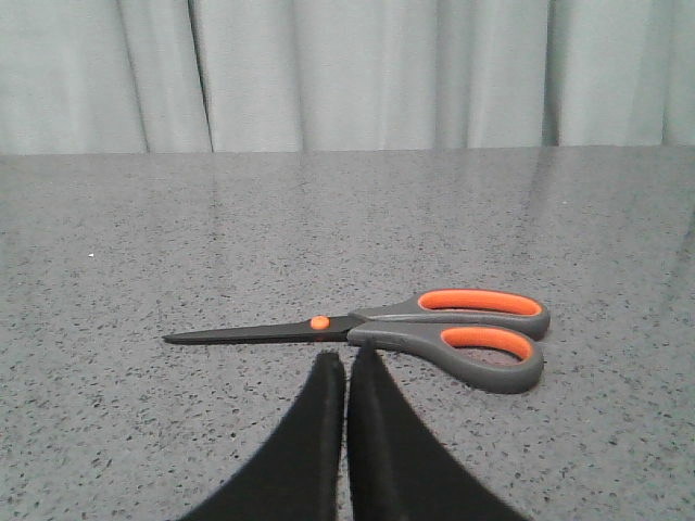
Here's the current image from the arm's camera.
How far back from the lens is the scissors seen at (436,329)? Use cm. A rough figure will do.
27 centimeters
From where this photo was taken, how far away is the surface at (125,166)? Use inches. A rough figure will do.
22 inches
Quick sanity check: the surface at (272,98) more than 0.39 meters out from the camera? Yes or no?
yes
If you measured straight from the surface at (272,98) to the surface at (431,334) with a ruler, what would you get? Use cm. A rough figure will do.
40 centimeters
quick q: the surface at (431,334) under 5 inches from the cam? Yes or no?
no
